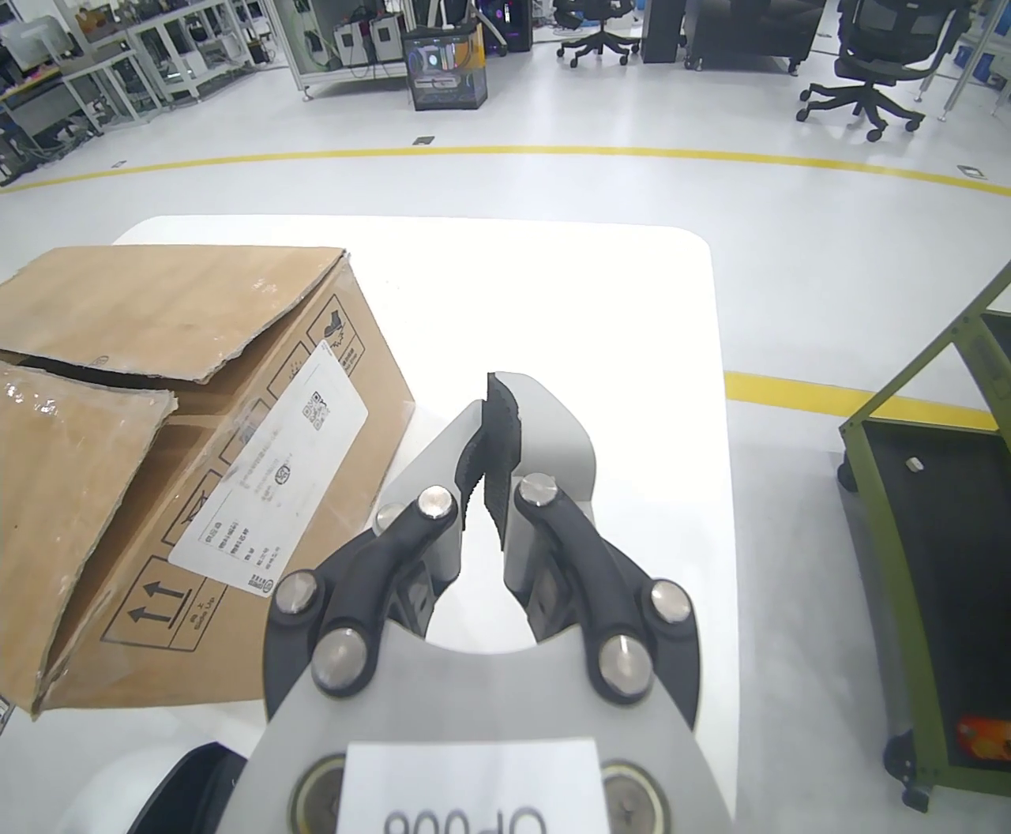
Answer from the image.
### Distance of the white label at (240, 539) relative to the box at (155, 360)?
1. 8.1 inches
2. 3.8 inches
2.

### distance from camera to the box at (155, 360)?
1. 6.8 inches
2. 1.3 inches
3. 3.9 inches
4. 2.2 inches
1.

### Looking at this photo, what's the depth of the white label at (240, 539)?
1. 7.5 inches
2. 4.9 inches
1.

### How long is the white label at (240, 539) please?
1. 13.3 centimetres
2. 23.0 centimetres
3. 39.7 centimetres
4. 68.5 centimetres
1.

